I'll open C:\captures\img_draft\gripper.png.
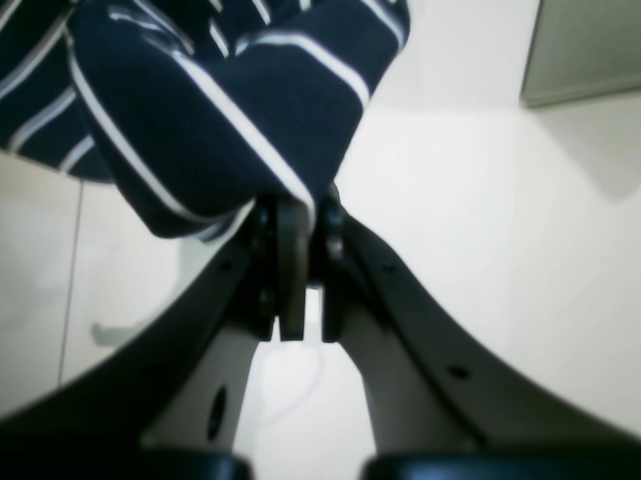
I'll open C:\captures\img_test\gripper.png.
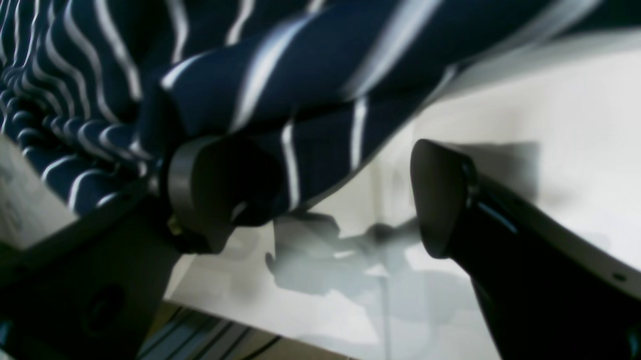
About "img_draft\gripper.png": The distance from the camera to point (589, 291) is thirty-nine centimetres.
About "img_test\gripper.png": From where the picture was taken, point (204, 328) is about twenty-nine centimetres away.
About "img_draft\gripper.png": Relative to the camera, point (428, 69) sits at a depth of thirty centimetres.
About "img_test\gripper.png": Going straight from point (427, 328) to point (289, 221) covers nine centimetres.
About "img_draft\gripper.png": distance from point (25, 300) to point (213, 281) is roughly twenty-three centimetres
